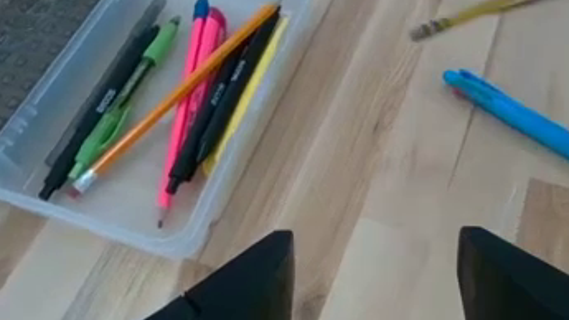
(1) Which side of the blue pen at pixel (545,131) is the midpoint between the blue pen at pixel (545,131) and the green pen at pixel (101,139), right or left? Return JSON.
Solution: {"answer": "left"}
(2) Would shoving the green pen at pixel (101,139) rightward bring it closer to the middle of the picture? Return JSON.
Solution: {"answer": "yes"}
